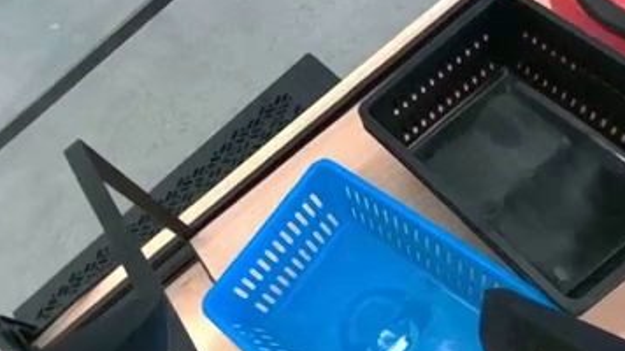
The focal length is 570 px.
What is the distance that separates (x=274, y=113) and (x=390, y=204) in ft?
1.784

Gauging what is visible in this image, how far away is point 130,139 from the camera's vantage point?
1.684 metres

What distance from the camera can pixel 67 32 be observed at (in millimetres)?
2002

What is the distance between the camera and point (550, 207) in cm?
33.8

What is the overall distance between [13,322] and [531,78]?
0.437 metres

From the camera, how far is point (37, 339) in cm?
43.8

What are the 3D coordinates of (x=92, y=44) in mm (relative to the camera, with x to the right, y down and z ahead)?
(-757, -446, 1928)

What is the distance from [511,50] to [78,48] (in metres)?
1.872

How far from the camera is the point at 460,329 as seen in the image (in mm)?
329

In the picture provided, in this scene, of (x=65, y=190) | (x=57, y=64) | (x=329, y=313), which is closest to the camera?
(x=329, y=313)

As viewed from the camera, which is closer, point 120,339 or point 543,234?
point 120,339

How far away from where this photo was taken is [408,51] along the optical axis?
459 mm

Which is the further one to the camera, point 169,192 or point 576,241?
point 169,192

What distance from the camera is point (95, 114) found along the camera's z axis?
1.776 m

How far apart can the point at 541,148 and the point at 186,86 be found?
147.0cm

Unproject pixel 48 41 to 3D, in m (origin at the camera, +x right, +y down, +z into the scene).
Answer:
(-0.954, -0.483, 2.015)

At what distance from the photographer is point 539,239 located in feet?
1.101
